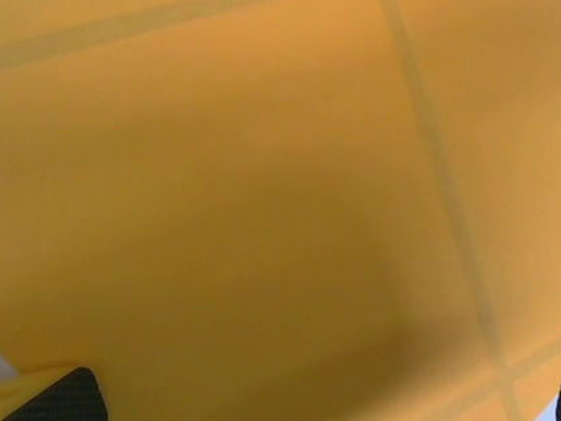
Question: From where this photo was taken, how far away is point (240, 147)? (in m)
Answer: Approximately 0.10 m.

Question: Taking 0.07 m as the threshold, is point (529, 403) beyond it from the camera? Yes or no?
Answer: Yes.

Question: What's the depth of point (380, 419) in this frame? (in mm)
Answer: Approximately 114 mm.

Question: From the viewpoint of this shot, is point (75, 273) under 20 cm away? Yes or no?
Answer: Yes.

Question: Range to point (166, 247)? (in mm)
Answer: Approximately 99 mm.

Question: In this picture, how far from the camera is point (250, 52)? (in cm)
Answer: Approximately 10 cm.

